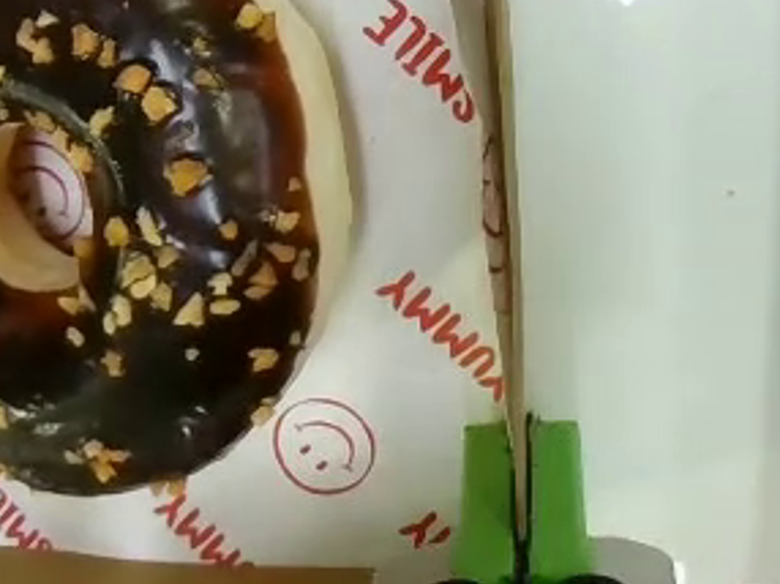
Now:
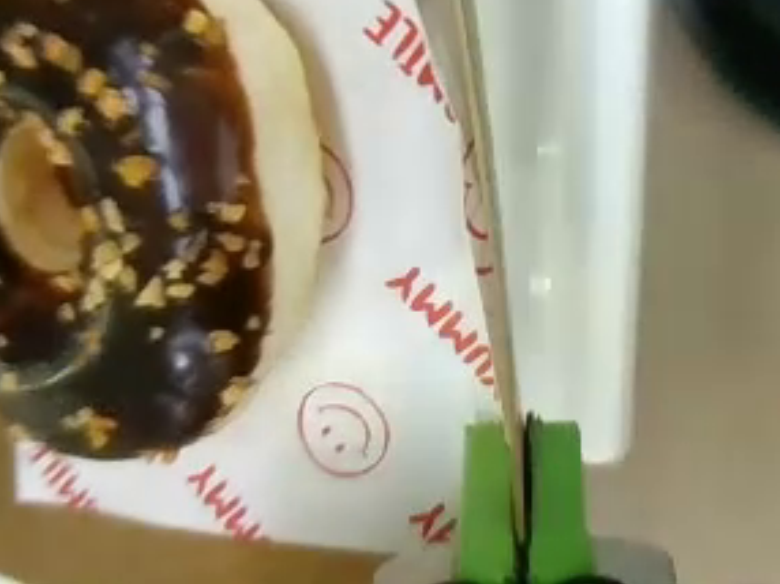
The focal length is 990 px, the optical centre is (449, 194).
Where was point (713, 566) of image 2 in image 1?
out of view
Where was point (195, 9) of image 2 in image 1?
moved
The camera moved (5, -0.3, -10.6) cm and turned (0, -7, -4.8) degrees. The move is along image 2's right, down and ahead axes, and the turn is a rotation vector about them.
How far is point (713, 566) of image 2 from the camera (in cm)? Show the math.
Same point in image 1: out of view, so can't triangulate
Depth ≈ 26.0 cm
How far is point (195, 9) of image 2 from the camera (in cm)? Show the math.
Same point in image 1: it moved, so can't triangulate
Depth ≈ 12.2 cm
